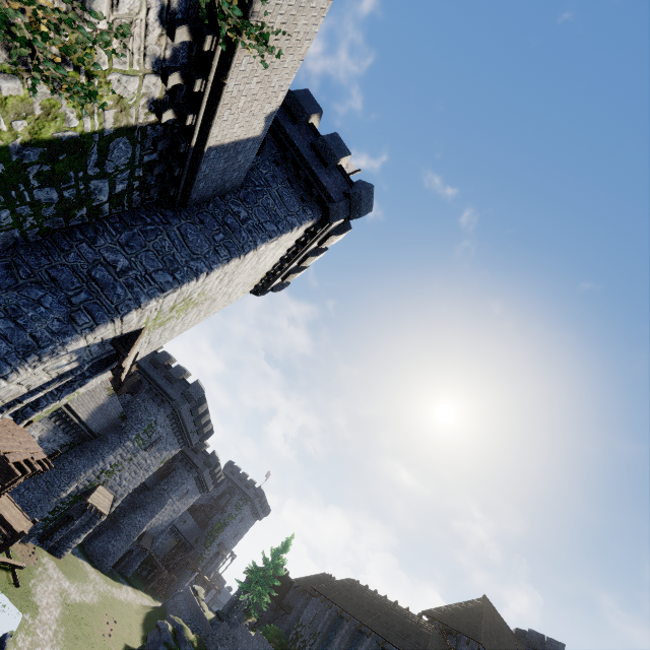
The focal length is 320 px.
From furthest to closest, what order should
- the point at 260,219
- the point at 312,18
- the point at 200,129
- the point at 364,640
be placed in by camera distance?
1. the point at 364,640
2. the point at 260,219
3. the point at 200,129
4. the point at 312,18

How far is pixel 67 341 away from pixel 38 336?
66 cm

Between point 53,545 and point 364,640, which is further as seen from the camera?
point 53,545

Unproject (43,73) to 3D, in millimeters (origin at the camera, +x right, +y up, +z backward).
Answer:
(-4776, 4260, -5508)

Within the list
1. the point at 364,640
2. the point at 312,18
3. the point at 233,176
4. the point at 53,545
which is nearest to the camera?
the point at 312,18

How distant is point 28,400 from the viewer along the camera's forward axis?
10531 mm

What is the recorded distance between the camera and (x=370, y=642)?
26.9 meters

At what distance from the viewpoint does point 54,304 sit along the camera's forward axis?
29.2ft

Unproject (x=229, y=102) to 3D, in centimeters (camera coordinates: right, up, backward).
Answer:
(-250, 581, -848)

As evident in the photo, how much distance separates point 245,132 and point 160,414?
95.3ft

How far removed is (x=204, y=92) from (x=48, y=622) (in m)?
31.4

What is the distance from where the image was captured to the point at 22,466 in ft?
31.2

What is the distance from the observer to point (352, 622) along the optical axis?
2959 centimetres

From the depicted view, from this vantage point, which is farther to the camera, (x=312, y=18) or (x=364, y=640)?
(x=364, y=640)

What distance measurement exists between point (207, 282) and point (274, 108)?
21.4 ft

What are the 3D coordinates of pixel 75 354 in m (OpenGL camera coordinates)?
(-7.80, -0.94, -10.17)

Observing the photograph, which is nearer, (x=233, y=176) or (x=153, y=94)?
(x=153, y=94)

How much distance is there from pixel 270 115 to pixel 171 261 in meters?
5.72

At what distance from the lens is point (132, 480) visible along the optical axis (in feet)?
111

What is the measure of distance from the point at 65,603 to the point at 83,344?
2748 centimetres

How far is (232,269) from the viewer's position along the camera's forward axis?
13.5 meters

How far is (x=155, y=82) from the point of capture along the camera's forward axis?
7227 mm

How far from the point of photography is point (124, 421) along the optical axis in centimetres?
3027
